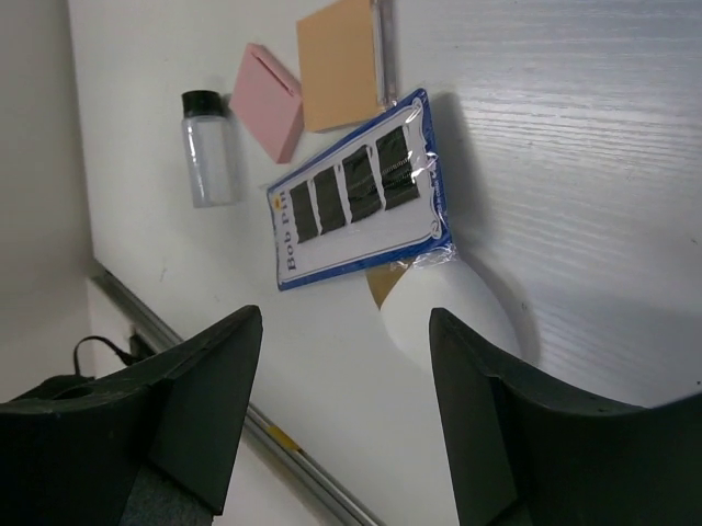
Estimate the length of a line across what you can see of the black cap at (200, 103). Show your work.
Real size ≈ 2.8 cm
Edge pixels: (184, 104), (221, 102)
Size in the image = √((221 − 184)² + (104 − 102)²) = 37 px
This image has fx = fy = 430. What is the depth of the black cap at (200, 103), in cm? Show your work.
Distance = focal length × real size / size in the image = 430 × 2.8 / 37 = 32.5 cm
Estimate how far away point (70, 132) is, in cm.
63.5
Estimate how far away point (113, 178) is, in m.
0.566
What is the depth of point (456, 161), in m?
0.215
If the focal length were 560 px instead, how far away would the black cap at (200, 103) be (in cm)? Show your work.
Distance = focal length × real size / size in the image = 560 × 2.8 / 37 = 42.4 cm
